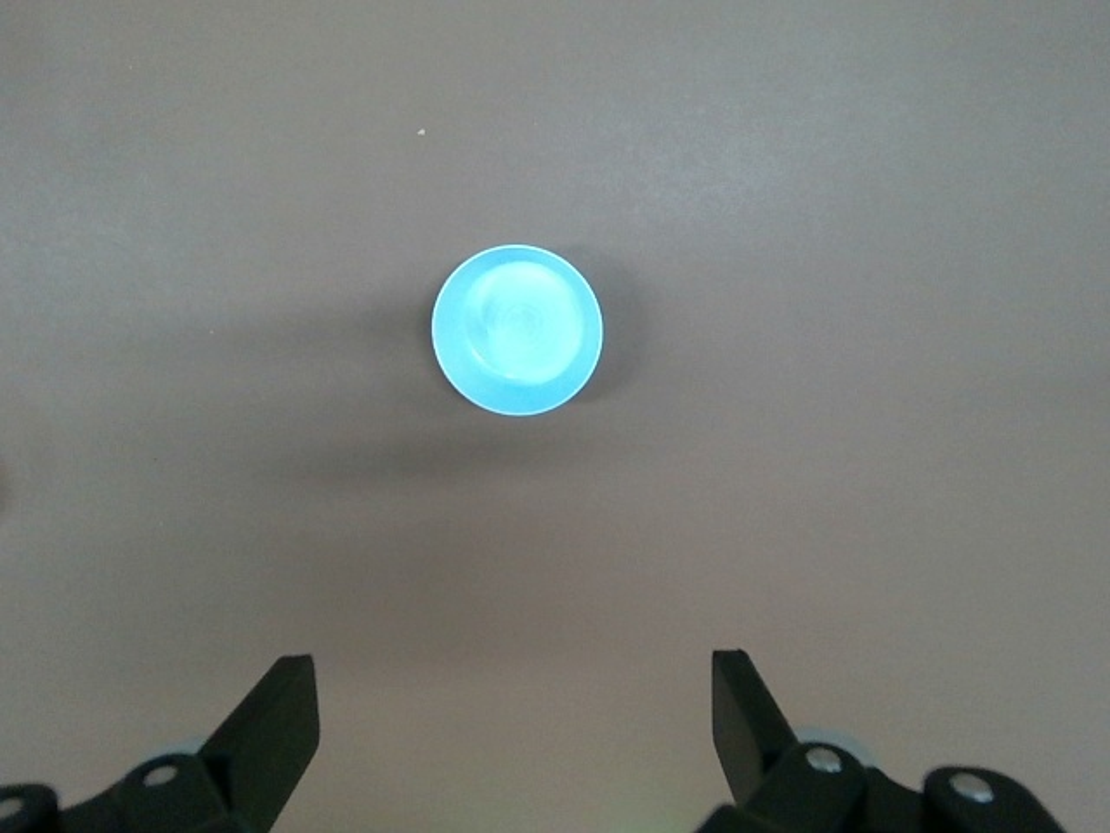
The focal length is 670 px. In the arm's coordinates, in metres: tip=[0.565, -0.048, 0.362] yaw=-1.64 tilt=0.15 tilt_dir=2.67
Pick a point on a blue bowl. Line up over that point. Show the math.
Blue bowl: pixel (517, 313)
Spot straight below the gripper: (567, 380)
Error right in the picture: about -0.038 m
Error up in the picture: about 0.047 m
Picture right, in the arm's axes = (cos(yaw), sin(yaw)) = (cos(-1.64), sin(-1.64)) = (-0.069, -0.998)
Picture up, in the arm's axes = (-sin(yaw), cos(yaw)) = (0.998, -0.069)
Move = error right * picture right + error up * picture up = -0.038 * (-0.069, -0.998) + 0.047 * (0.998, -0.069) = (0.050, 0.035) m
Target = tip + move = (0.565, -0.048) + (0.050, 0.035) = (0.615, -0.013) m
Distance to move = sqrt(0.050^2 + 0.035^2) = 0.061 m
Lined up before the move (within 0.02 m)? 0.061 >= 0.02, so no
